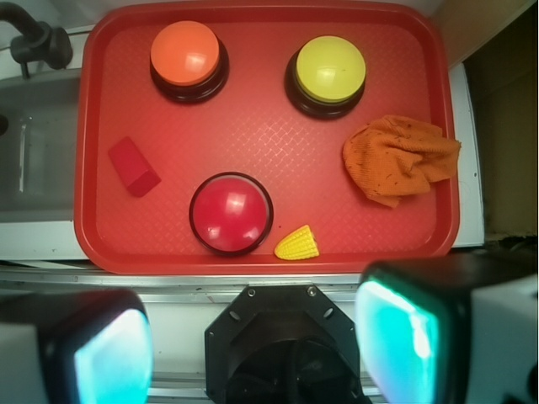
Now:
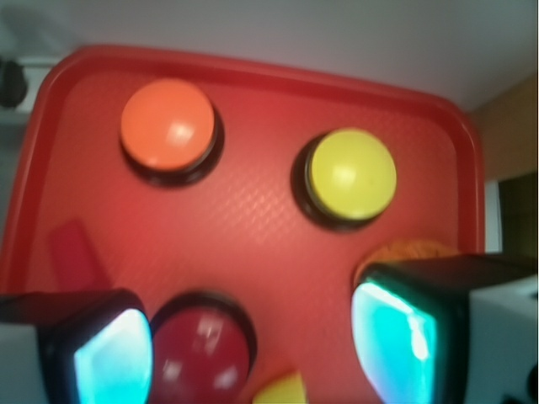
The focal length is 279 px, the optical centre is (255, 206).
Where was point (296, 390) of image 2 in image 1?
[307, 236]
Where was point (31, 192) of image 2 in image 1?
[91, 122]
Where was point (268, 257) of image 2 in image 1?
[274, 146]
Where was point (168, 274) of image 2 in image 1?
[200, 167]
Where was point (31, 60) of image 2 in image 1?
[72, 30]
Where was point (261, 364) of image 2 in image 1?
[279, 226]
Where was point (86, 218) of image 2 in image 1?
[134, 136]
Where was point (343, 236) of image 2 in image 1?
[331, 123]
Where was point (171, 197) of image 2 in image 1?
[194, 111]
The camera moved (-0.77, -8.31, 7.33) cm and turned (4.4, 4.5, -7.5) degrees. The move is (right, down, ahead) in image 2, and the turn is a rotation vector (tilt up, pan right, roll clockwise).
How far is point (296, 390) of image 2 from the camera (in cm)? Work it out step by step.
Match in image 1: (307, 236)
Lens distortion: too large to triangulate
Depth ≈ 21.1 cm
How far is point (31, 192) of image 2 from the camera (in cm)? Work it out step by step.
Match in image 1: (91, 122)
Lens distortion: too large to triangulate
Depth ≈ 21.5 cm
